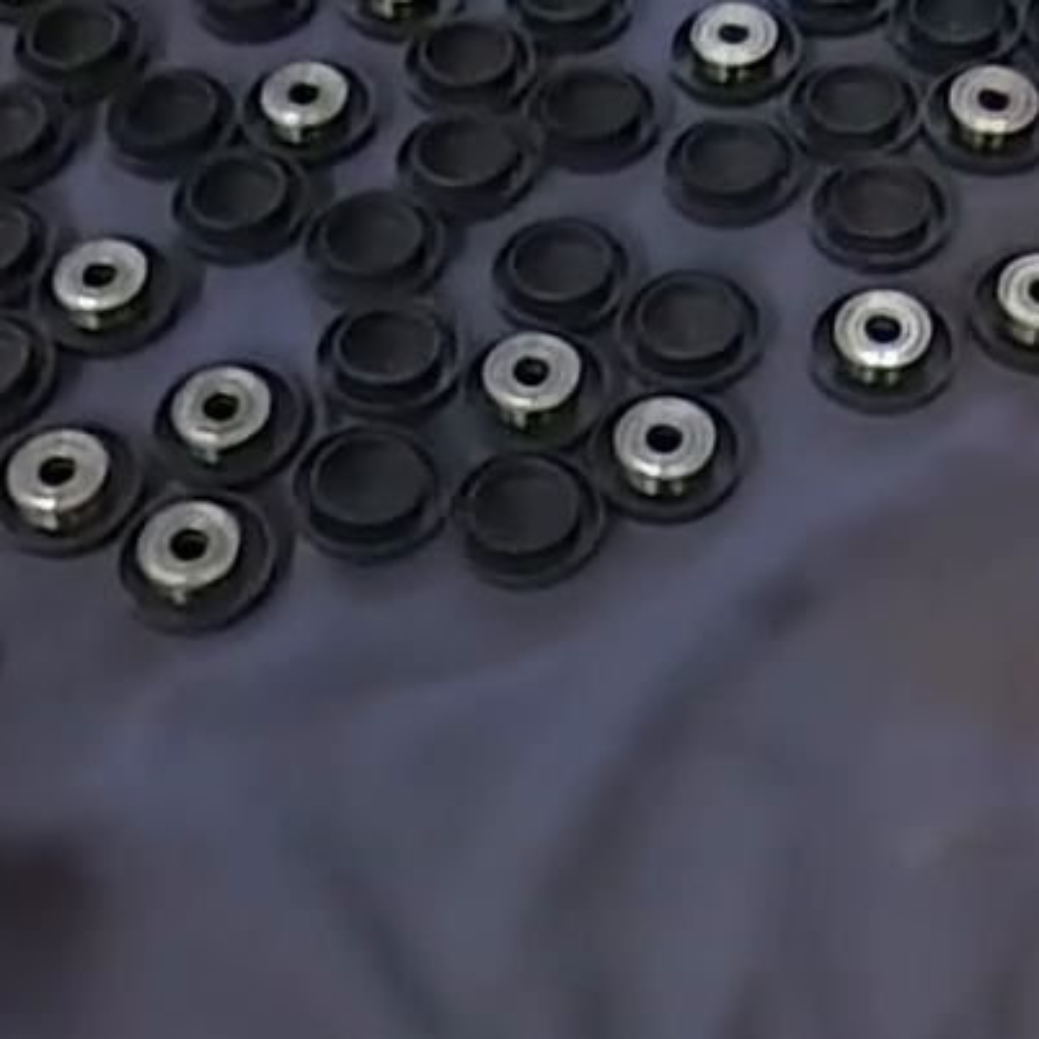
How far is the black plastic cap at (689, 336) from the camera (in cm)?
42.7
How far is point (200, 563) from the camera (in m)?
0.39
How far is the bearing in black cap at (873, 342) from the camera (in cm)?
42.0
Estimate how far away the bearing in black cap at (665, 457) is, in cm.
40.8
